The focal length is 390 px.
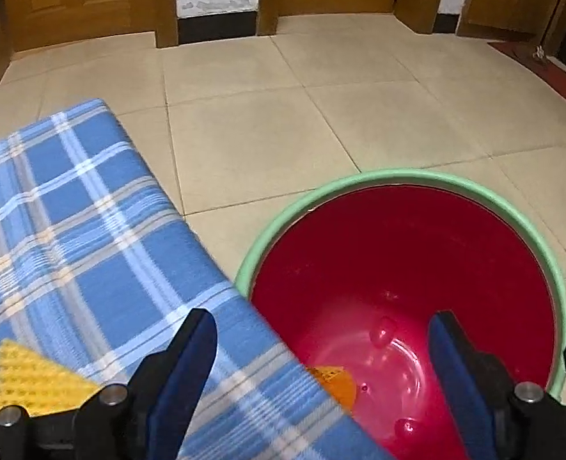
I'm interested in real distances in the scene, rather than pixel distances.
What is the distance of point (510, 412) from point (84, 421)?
0.289ft

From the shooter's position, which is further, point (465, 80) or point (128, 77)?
point (465, 80)

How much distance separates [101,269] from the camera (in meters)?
0.22

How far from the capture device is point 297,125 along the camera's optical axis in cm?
123.4

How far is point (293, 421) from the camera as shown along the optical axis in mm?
172

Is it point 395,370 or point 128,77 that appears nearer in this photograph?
point 395,370

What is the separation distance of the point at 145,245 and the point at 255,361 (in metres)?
0.10

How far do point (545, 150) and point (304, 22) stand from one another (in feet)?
4.22

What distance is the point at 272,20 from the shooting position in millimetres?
1615

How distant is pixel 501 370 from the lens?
0.260 feet

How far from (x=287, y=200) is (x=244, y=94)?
0.52m

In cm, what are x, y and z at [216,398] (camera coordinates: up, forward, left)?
(-8.2, 17.7, 3.4)

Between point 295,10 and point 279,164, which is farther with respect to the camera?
point 295,10

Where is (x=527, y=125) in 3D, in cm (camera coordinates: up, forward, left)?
(43.8, 137.7, -101.6)

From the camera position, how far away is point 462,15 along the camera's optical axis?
1.83 meters

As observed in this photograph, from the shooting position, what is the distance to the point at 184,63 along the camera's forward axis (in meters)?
1.45

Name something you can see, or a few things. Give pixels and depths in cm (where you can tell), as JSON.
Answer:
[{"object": "yellow foam net", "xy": [25, 393]}, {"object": "blue plaid table", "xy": [31, 239], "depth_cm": 22.7}]

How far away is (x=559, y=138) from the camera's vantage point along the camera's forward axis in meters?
1.35
